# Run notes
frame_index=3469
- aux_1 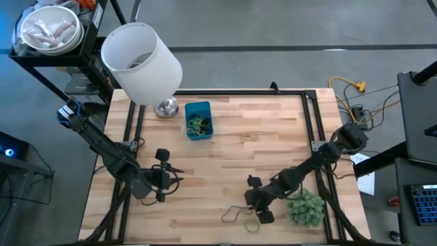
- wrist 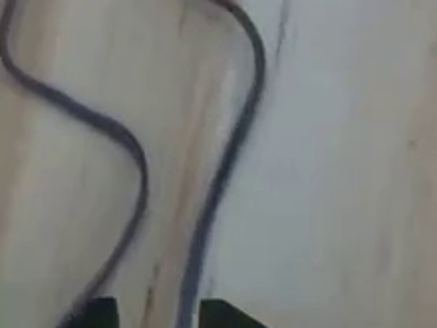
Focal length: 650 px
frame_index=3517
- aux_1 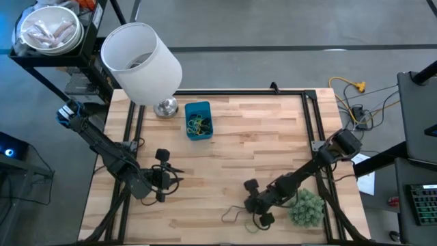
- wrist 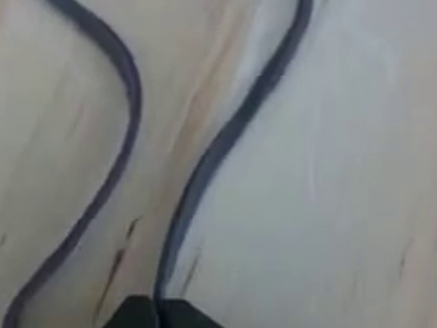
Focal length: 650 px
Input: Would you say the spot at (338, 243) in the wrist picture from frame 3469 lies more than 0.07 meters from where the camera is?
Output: Yes.
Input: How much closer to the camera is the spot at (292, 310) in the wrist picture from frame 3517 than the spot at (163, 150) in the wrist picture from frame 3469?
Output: 0.042 meters.
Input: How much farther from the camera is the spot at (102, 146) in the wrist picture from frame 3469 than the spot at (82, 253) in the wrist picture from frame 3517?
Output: 0.047 meters.
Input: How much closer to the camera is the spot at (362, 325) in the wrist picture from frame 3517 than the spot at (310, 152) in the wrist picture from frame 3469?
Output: 0.038 meters.
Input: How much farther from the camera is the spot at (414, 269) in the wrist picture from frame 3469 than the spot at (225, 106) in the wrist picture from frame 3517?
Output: 0.023 meters.
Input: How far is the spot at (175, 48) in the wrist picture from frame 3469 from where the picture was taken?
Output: 0.158 meters.
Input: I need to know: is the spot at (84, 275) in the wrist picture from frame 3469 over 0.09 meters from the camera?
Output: Yes.
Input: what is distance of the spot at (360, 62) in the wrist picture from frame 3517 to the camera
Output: 0.122 meters.
